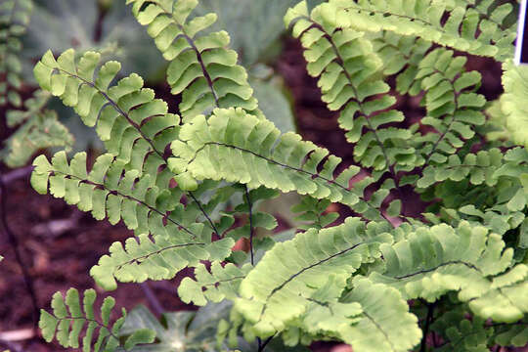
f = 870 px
* **measured depth of the green leaflet @ (257, 157):** 48 centimeters.
* **the green leaflet @ (257, 157) aperture needed:** 4 centimeters.
* **spatial distance the green leaflet @ (257, 157) to the black wiry stalk @ (140, 132):** 7 centimeters.
